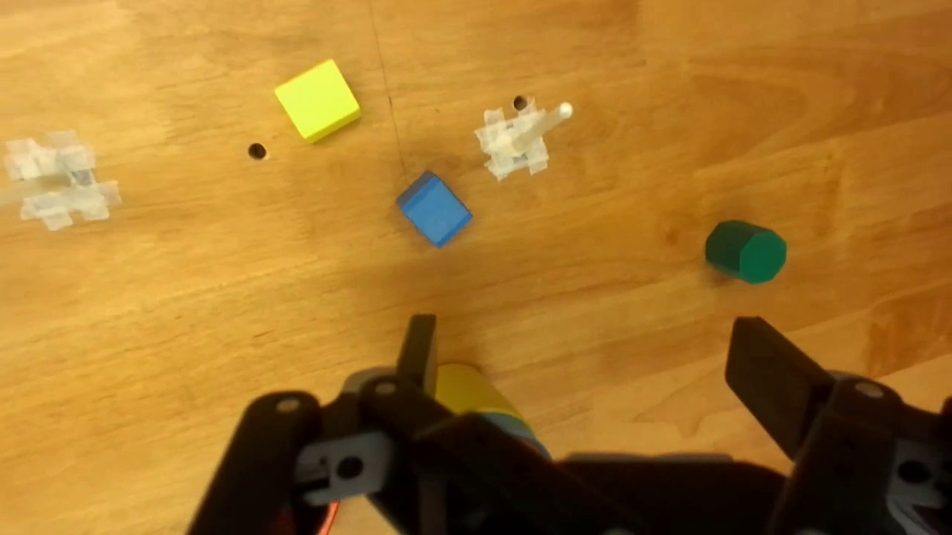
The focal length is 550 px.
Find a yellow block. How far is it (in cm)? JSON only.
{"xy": [315, 97], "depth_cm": 28.2}
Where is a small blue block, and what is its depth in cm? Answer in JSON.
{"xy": [428, 203], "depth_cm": 31.4}
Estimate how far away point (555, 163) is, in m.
0.358
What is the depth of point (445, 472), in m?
0.089
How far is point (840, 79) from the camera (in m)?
0.397
